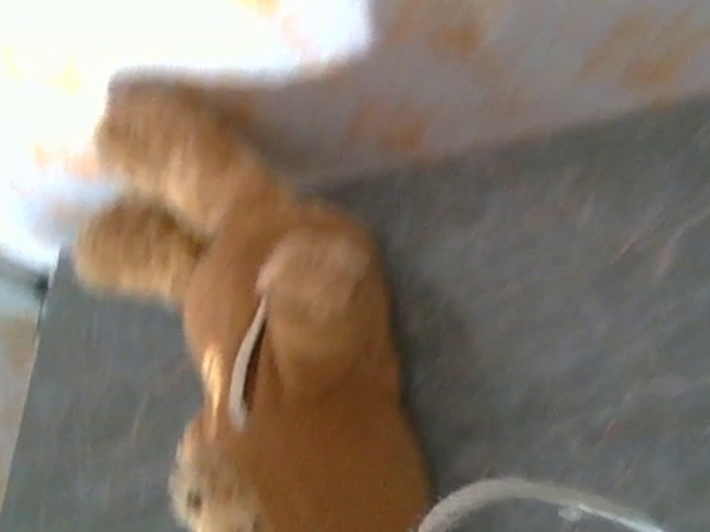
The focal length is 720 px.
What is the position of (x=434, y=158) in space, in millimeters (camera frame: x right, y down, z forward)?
(49, -64, 435)

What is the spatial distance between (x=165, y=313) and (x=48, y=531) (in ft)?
0.594

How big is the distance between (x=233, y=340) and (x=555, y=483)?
0.165 metres

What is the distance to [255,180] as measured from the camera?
0.382 meters

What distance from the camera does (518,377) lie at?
1.152 feet

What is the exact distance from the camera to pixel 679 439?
295 mm

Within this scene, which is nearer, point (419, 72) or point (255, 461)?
point (255, 461)

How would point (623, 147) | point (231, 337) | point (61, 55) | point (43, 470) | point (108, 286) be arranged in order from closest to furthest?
point (231, 337) → point (623, 147) → point (61, 55) → point (108, 286) → point (43, 470)

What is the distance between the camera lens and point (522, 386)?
0.348 meters

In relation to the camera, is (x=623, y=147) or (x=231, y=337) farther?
(x=623, y=147)

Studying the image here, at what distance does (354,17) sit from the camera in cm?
34.2

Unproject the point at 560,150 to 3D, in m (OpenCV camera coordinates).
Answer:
(0.112, -0.062, 0.385)

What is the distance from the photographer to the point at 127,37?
37.8 centimetres

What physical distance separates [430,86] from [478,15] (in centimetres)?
5.6

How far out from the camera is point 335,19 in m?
0.345

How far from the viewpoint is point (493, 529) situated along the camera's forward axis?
1.082ft

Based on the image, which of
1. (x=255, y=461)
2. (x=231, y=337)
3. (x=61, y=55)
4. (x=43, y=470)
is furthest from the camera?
(x=43, y=470)

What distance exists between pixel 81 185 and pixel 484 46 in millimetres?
320

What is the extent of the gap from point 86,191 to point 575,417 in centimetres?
38.7

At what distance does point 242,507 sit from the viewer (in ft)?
0.984

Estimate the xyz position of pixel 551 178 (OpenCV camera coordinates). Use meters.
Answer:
(0.106, -0.047, 0.382)

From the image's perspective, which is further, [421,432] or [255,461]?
[421,432]

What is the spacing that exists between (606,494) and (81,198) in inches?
16.80
